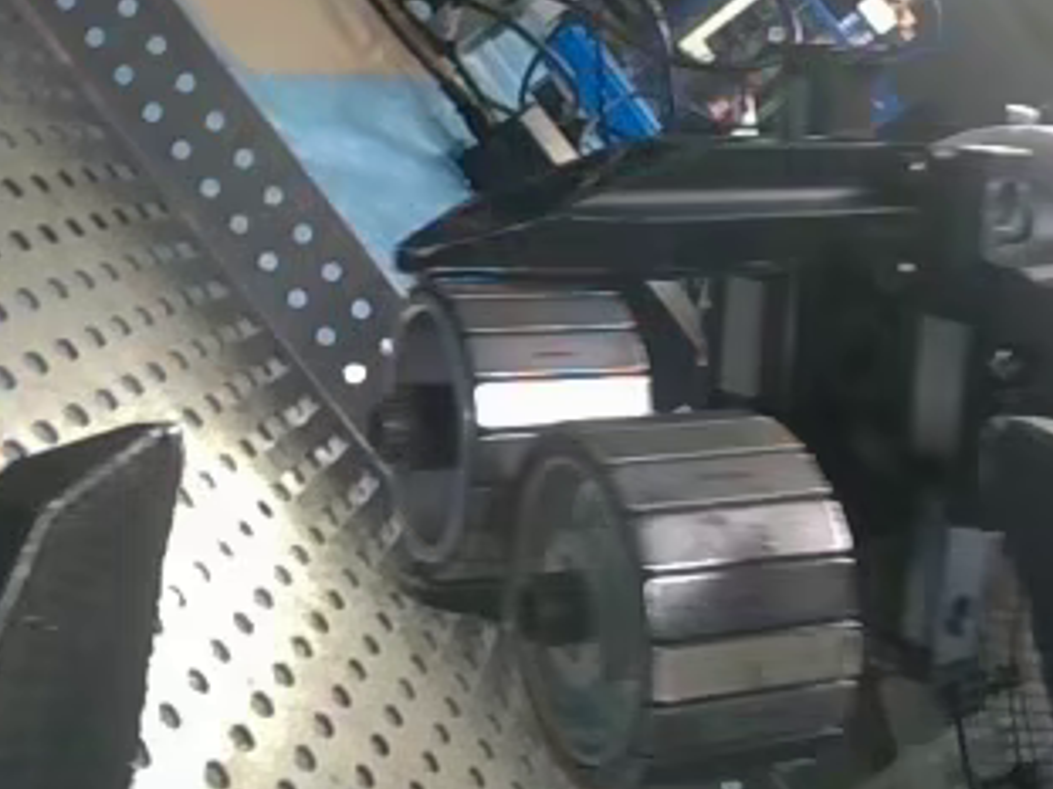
Prompt: Estimate how far from the lens the metal roller at (x=682, y=590) is. I need it in centimetres.
Response: 11.6cm

Prompt: Looking at the metal roller at (x=682, y=590), how wide is it, in centimetres?
Response: 3.4cm

